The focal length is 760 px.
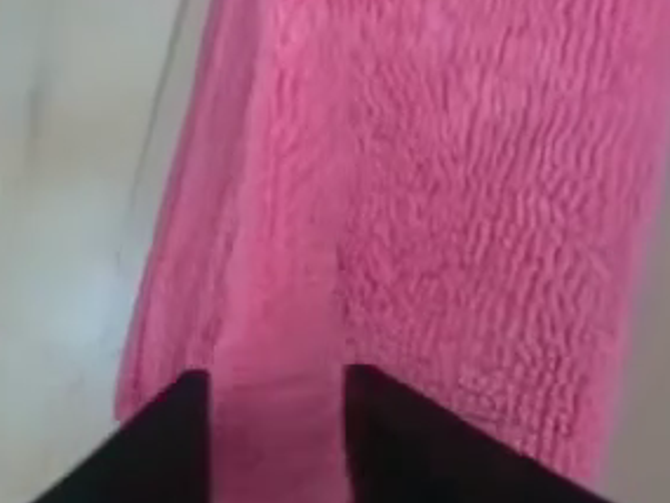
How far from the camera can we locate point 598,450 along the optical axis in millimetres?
141

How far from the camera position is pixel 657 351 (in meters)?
0.147

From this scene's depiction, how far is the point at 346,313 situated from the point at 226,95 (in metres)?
0.049

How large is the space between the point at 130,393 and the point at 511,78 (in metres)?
0.094

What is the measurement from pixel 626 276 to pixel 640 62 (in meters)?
0.039

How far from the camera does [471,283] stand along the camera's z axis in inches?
5.59

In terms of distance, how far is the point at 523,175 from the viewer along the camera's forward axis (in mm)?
145

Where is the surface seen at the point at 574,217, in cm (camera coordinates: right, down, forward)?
(4.1, -0.6, 14.4)

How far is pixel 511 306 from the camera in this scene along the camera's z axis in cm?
14.2

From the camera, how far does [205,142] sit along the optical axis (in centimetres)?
15.1

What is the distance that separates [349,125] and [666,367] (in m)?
0.071

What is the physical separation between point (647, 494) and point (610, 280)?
0.126ft

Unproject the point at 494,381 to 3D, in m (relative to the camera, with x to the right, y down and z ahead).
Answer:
(0.027, 0.023, 0.140)

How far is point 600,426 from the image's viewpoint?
0.141 m

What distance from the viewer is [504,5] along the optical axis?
14.9 cm

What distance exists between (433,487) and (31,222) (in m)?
0.112

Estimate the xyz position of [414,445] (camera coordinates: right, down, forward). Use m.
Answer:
(0.008, 0.020, 0.081)

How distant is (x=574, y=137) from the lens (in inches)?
5.75
